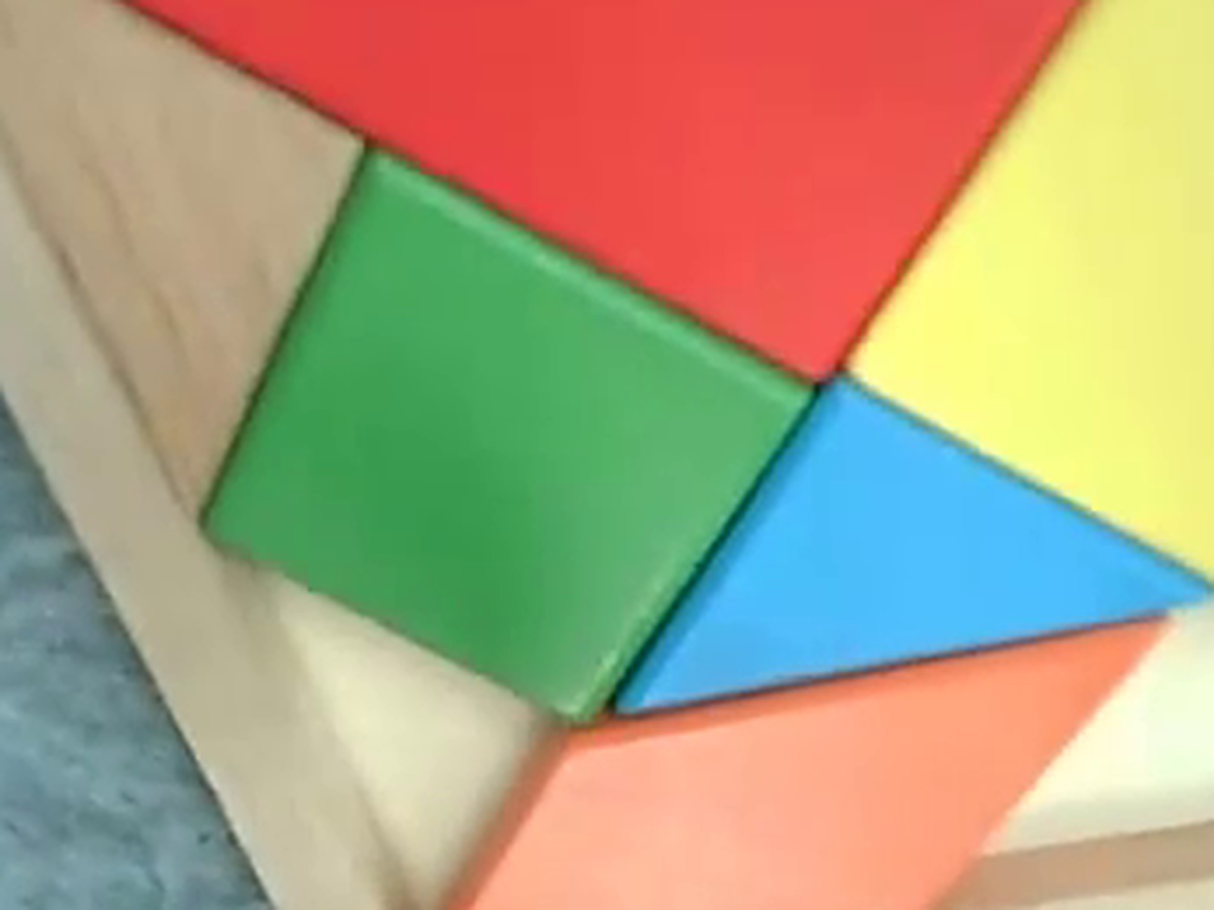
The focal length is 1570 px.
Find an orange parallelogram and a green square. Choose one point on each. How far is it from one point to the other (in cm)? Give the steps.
Orange parallelogram: at (760, 824), depth ≈ 13.7 cm
Green square: at (495, 470), depth ≈ 12.2 cm
Offset across the image ≈ 3.6 cm
Depth offset = 13.7 − 12.2 = 1.5 cm
Total distance = √(offset across the image² + depth offset²) = √(3.6² + 1.5²) = 3.9 cm
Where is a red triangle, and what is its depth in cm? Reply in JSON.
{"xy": [607, 12], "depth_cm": 10.4}
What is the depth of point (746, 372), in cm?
11.6
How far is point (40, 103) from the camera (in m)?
0.115
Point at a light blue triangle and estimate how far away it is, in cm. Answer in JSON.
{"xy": [900, 558], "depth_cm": 12.2}
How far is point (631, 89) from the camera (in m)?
0.107
